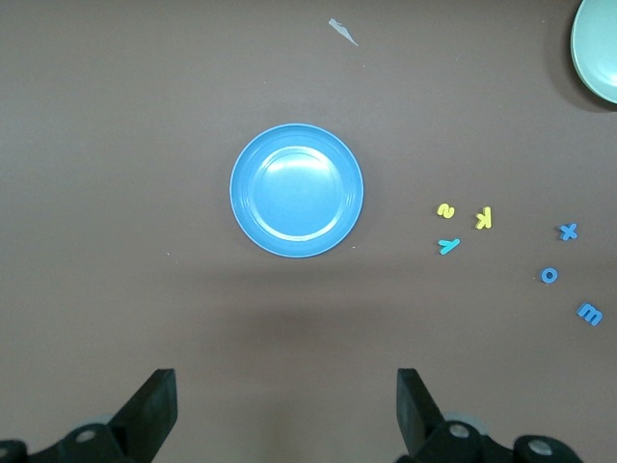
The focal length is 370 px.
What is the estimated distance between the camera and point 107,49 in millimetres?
547

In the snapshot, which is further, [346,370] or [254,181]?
[346,370]

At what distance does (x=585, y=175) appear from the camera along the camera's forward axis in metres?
0.575

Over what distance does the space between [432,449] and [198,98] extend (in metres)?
0.566

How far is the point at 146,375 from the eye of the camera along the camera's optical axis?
614 mm

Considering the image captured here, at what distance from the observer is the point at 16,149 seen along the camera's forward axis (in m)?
0.565

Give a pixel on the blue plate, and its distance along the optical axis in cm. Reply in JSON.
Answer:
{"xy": [296, 189], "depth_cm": 56.5}

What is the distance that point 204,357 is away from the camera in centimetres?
61.1

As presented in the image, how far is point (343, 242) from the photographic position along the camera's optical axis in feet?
1.926

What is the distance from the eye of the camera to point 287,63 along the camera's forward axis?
551 mm

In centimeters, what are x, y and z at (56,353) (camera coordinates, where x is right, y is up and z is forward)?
(-42.0, -19.4, 60.9)

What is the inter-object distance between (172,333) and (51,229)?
24.9 centimetres

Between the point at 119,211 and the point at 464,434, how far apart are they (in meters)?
0.594

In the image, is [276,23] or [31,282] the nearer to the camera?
[276,23]

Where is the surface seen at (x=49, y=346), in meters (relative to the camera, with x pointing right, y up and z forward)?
(-0.430, -0.182, 0.607)

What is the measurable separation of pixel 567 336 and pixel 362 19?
0.596 meters

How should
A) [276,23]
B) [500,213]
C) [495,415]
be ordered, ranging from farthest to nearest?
1. [495,415]
2. [500,213]
3. [276,23]

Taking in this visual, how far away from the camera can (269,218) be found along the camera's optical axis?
1.872 feet
